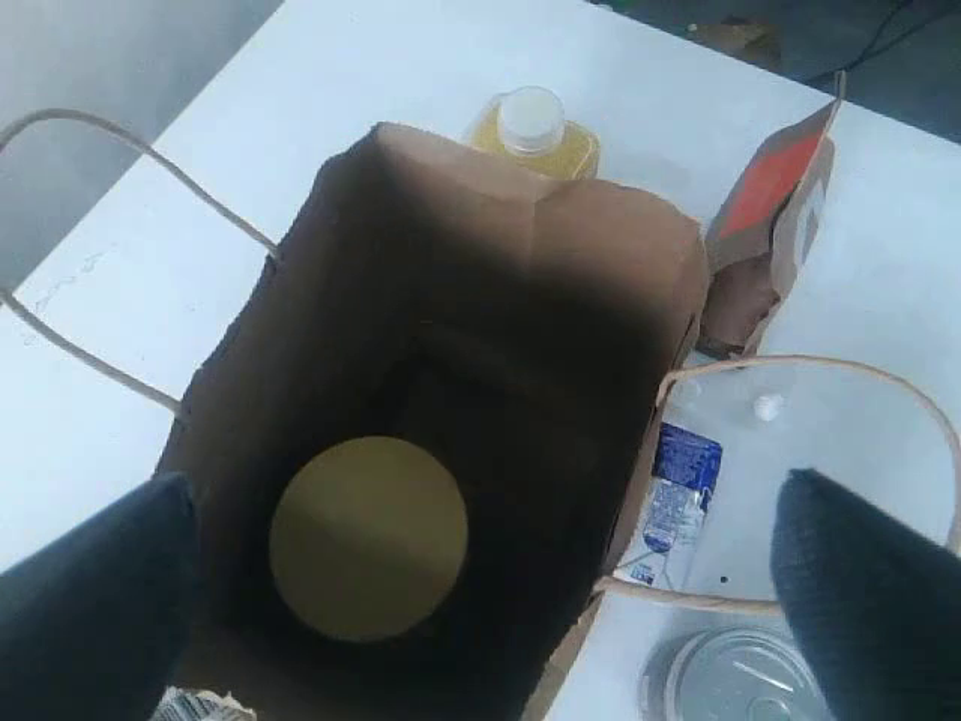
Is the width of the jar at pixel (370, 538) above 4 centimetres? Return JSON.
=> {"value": true}
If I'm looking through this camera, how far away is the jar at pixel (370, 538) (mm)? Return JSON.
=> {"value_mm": 340}
